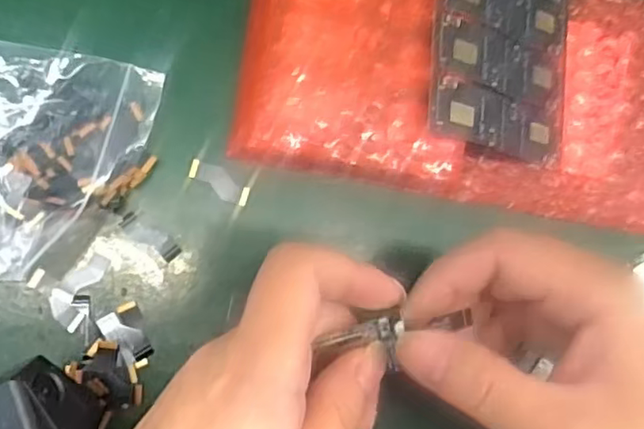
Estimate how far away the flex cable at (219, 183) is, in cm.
25.3
